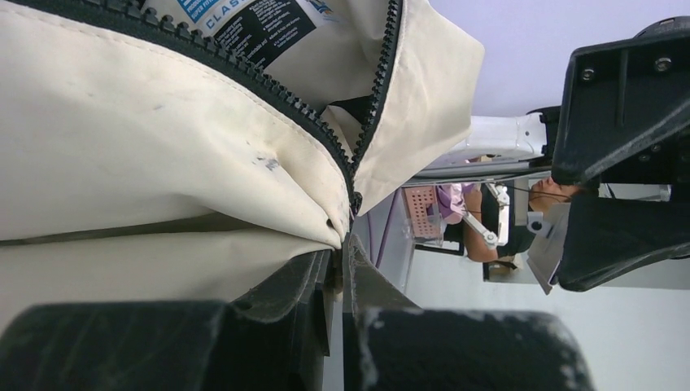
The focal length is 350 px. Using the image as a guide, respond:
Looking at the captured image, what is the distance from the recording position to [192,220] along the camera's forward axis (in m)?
0.126

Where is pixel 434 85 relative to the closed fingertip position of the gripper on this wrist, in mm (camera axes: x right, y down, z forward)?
(45, -71, 17)

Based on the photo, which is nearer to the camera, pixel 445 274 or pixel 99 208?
pixel 99 208

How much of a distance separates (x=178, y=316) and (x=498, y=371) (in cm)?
2.9

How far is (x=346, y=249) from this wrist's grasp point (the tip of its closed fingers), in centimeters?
3.1

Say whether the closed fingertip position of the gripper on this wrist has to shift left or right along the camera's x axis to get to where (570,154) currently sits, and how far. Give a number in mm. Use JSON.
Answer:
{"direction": "right", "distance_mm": 105}

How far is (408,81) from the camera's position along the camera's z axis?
0.158 m

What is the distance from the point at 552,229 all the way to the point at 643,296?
231.7cm

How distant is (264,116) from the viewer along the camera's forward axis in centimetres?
11.9

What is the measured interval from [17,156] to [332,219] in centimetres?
9.3

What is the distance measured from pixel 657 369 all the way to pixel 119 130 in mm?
3047

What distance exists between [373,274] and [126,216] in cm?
8.3

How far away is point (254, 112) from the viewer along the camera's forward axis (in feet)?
0.384

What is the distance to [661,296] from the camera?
241.2 cm

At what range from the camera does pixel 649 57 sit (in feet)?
0.568

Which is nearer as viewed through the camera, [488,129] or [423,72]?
[423,72]

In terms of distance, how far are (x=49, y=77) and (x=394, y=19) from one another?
12.4 cm

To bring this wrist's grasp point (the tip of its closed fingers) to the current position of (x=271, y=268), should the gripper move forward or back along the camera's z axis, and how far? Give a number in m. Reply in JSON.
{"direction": "back", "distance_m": 0.032}

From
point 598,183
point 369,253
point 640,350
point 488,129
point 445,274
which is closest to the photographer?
point 598,183

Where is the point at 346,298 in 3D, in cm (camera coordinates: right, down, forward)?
(-0.1, 2.3, 8.1)

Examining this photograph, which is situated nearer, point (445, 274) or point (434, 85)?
point (434, 85)

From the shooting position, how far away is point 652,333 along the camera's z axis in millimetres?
2287

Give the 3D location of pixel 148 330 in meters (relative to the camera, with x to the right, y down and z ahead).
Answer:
(-0.019, 0.012, 0.033)

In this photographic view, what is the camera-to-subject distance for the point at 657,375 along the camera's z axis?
2.148 metres

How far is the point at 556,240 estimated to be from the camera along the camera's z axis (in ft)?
2.519

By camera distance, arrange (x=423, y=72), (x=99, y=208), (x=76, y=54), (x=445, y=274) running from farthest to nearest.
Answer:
(x=445, y=274), (x=423, y=72), (x=99, y=208), (x=76, y=54)

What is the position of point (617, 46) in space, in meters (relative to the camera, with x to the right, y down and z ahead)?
(0.136, -0.077, 0.177)
